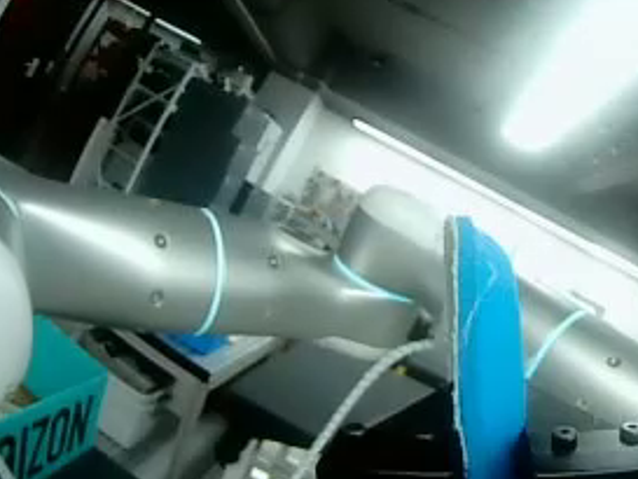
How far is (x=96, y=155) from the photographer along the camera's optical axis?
12.717 feet

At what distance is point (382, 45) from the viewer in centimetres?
514.5

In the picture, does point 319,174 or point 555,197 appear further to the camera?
point 319,174

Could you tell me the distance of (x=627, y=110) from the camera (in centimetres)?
319.2

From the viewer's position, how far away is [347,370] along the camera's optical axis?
2.02 meters

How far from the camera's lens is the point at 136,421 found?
1.65 metres

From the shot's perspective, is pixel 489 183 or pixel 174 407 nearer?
pixel 174 407

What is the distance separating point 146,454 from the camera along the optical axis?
1720 millimetres

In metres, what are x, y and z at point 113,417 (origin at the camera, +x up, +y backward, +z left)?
(-0.647, -1.677, 0.825)

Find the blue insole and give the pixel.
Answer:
(482,449)

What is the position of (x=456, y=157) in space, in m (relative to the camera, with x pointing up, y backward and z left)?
(0.973, -5.644, -1.621)

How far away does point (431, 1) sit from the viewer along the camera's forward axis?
3724 millimetres

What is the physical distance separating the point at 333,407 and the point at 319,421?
0.17 m

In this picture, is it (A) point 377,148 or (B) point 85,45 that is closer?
(B) point 85,45

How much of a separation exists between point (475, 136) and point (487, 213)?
0.96 m

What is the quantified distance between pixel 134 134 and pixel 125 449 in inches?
118.09

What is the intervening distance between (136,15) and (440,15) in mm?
3012

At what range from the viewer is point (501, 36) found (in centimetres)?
353.6
